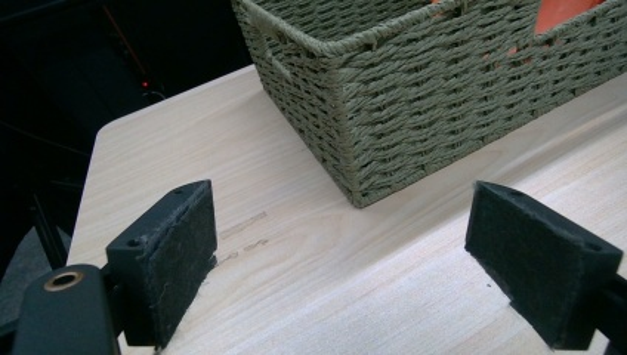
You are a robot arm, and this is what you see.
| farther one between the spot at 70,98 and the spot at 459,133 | spot at 70,98 |
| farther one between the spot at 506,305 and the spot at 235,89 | spot at 235,89 |
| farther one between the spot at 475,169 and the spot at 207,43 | spot at 207,43 |
